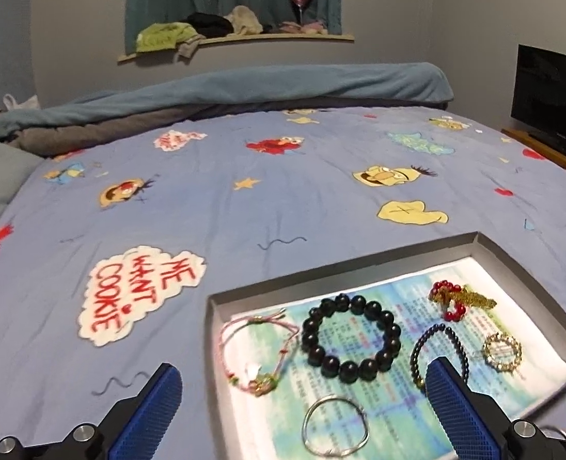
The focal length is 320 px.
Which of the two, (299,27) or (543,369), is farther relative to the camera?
(299,27)

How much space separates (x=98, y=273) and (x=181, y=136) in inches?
22.51

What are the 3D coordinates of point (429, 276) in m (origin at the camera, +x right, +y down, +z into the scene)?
(0.150, 0.045, 0.299)

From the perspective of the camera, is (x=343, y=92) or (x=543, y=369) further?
(x=343, y=92)

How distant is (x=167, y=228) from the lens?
0.43m

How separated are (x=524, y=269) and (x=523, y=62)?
64.08 inches

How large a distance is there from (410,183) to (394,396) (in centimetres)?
38.8

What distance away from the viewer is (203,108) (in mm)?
995

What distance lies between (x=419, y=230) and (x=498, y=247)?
112mm

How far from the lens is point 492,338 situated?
0.727ft

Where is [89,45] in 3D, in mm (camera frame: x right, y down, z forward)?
(-1297, -1292, 1576)

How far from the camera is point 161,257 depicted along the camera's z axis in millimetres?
367

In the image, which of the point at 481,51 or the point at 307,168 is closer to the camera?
the point at 307,168

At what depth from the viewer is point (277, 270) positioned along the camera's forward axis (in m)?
0.33

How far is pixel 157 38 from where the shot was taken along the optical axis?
167.1cm

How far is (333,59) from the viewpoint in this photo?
205.9 cm

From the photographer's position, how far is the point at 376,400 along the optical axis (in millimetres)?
197

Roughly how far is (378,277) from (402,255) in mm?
32

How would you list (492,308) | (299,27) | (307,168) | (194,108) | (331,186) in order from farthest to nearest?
1. (299,27)
2. (194,108)
3. (307,168)
4. (331,186)
5. (492,308)

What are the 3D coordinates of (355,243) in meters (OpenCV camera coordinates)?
(0.083, 0.015, 0.360)

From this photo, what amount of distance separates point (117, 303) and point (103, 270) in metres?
0.08

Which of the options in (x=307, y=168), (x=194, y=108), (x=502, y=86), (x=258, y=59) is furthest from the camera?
(x=258, y=59)

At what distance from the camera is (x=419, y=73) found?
41.55 inches
